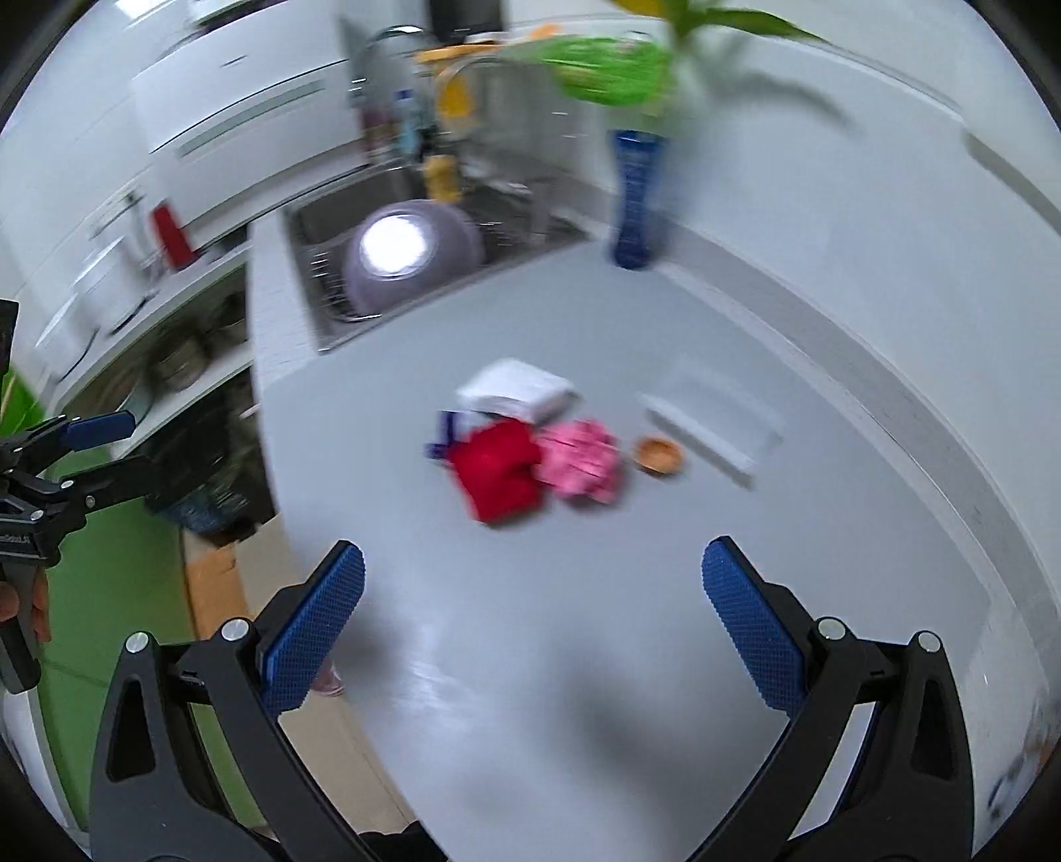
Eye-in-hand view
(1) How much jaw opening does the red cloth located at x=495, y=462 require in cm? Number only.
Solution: 5.8
